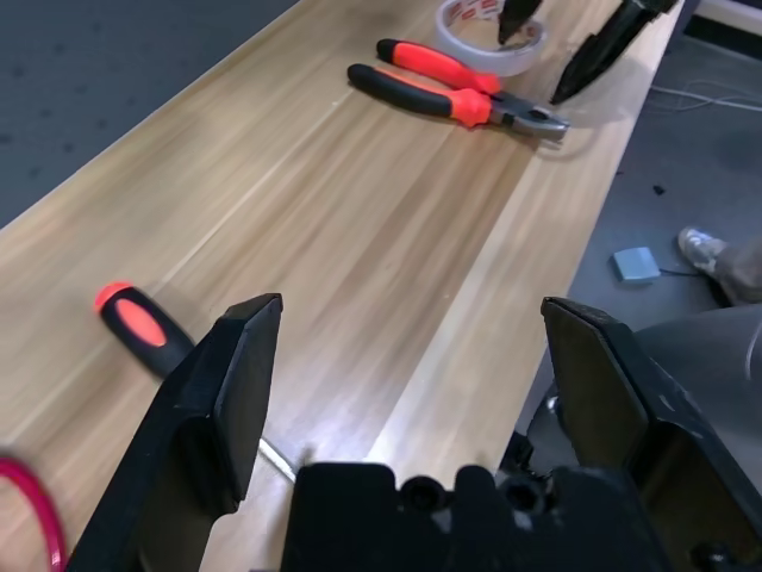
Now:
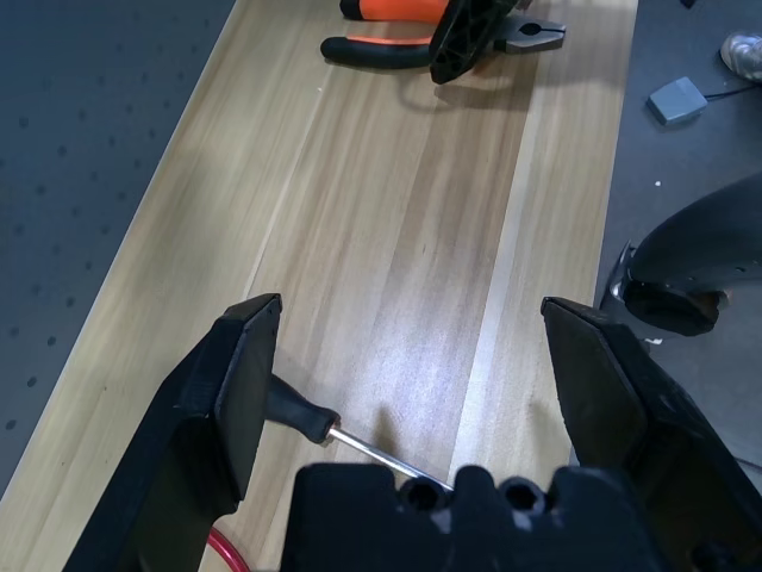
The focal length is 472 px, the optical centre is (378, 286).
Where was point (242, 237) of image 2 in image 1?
[208, 203]
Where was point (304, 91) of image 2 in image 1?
[318, 100]
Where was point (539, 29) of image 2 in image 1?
[546, 117]
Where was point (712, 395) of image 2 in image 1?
hidden
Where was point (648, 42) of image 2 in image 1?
[621, 209]
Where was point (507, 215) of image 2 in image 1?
[477, 261]
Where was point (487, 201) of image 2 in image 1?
[461, 244]
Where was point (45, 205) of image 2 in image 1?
[15, 89]
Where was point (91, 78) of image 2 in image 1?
out of view
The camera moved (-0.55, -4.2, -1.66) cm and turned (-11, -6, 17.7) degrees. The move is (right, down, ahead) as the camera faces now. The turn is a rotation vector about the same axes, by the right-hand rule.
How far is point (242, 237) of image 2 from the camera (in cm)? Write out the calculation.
Match in image 1: (208, 203)
Lens distortion: small
Without the rotation = (208, 203) rotated by (11, 6, -17.7) degrees = (225, 161)
Parallax in y = 161 - 237 = -76 px
Pixels from centre = 161 - 286 = -125 px
Depth = (focal length * move down - pixels from centre * move ahead) / parallax = (472 * (-4.2) - (-125) * (-1.66)) / (-76) = (-1982.4 - 207.5) / (-76) = -2189.9 / (-76) = 28.8 cm
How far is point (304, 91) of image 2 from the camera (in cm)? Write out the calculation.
Match in image 1: (318, 100)
Lens distortion: small
Without the rotation = (318, 100) rotated by (11, 6, -17.7) degrees = (291, 13)
Parallax in y = 13 - 91 = -78 px
Pixels from centre = 13 - 286 = -273 px
Depth = (focal length * move down - pixels from centre * move ahead) / parallax = (472 * (-4.2) - (-273) * (-1.66)) / (-78) = (-1982.4 - 453.18) / (-78) = -2435.58 / (-78) = 31.2 cm
